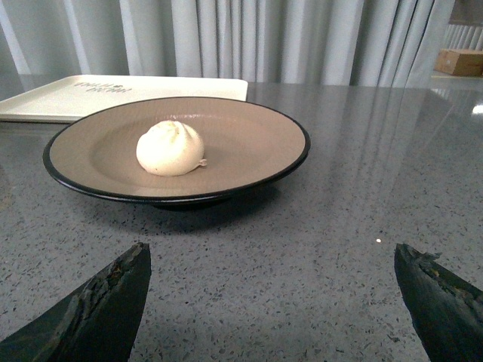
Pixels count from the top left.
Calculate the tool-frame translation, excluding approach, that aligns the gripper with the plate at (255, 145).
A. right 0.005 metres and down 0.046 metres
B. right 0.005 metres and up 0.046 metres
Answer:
A. right 0.005 metres and down 0.046 metres
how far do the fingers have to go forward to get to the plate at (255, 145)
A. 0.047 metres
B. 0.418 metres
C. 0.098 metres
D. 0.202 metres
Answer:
D. 0.202 metres
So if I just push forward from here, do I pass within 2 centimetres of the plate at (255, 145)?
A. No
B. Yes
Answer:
A. No
